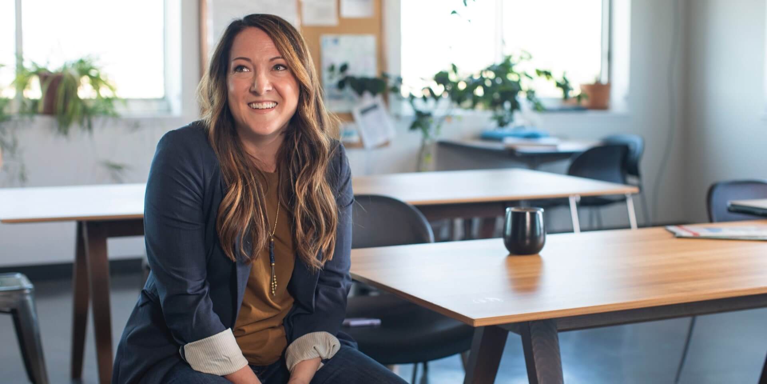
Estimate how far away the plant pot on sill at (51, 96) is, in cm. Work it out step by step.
Endpoints: (50, 72), (46, 115)
Real size ≈ 24.6 cm
Size in pixels = √((50 - 46)² + (115 - 72)²) = 43 px
Focal length ≈ 810 px
Depth = focal length × real size / size in pixels = 810 × 24.6 / 43 = 463.4 cm
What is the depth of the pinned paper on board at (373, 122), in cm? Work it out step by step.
Endpoints: (366, 97), (383, 146)
Real size ≈ 33.8 cm
Size in pixels = √((383 - 366)² + (146 - 97)²) = 52 px
Depth = focal length × real size / size in pixels = 810 × 33.8 / 52 = 526.5 cm
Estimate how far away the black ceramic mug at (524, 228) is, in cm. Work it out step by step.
Endpoints: (524, 206), (524, 255)
Real size ≈ 11.2 cm
Size in pixels = 255 - 206 = 49 px
Depth = focal length × real size / size in pixels = 810 × 11.2 / 49 = 185.1 cm
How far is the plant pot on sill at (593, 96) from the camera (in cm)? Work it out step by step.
Endpoints: (581, 90), (610, 90)
Real size ≈ 21.8 cm
Size in pixels = 610 - 581 = 29 px
Depth = focal length × real size / size in pixels = 810 × 21.8 / 29 = 608.9 cm
